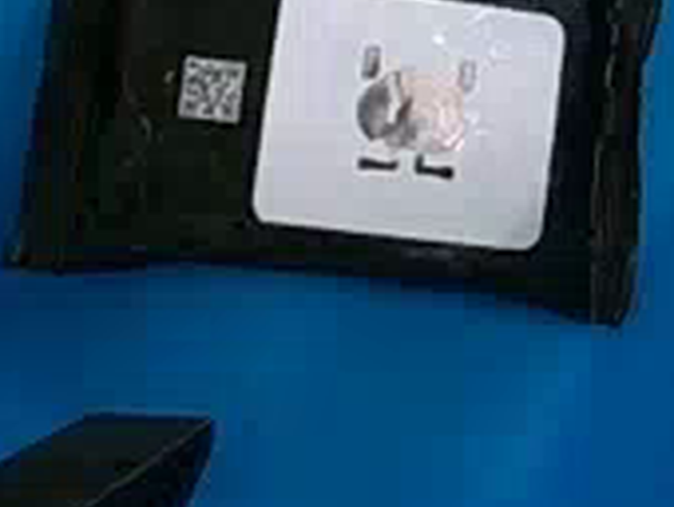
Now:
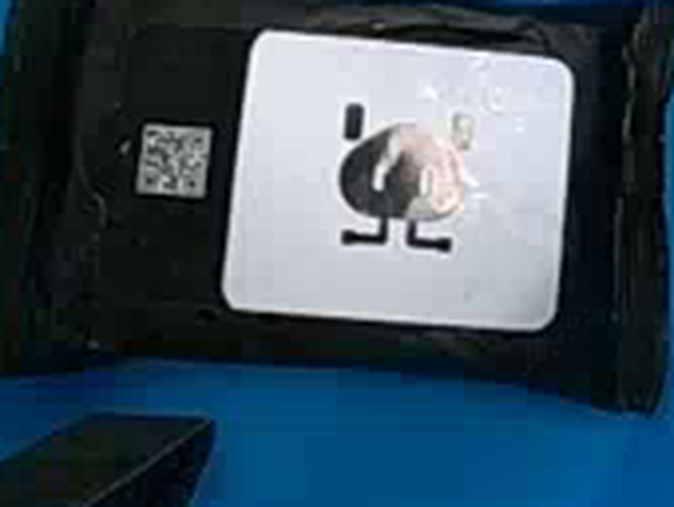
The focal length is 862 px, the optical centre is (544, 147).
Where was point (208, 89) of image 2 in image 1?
[243, 27]
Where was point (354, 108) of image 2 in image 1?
[372, 50]
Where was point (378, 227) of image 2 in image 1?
[390, 156]
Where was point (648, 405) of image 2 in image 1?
[615, 320]
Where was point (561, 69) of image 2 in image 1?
[553, 24]
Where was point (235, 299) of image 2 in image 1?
[263, 212]
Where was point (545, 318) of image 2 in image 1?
[531, 240]
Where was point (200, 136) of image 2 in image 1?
[235, 69]
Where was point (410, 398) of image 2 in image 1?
[410, 306]
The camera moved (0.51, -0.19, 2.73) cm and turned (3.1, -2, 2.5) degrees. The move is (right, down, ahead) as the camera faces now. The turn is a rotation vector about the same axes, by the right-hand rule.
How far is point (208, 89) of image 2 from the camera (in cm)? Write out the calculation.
Match in image 1: (243, 27)
Lens distortion: small
With the camera's turn undone = (243, 27) rotated by (-3.1, 2, -2.5) degrees = (274, 88)
Shift in x = 274 - 208 = 66 px
Pixels from centre = 274 - 544 = -270 px
Depth = (focal length × move right - pixels from centre × move ahead) / shift = (862 × 0.51 - (-270) × 2.73) / 66 = (439.62 - (-737.1)) / 66 = 1176.72 / 66 = 17.8 cm
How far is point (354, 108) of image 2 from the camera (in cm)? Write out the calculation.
Match in image 1: (372, 50)
Lens distortion: small
With the camera's turn undone = (372, 50) rotated by (-3.1, 2, -2.5) degrees = (401, 104)
Shift in x = 401 - 354 = 47 px
Pixels from centre = 401 - 544 = -143 px
Depth = (focal length × move right - pixels from centre × move ahead) / shift = (862 × 0.51 - (-143) × 2.73) / 47 = (439.62 - (-390.39)) / 47 = 830.01 / 47 = 17.7 cm
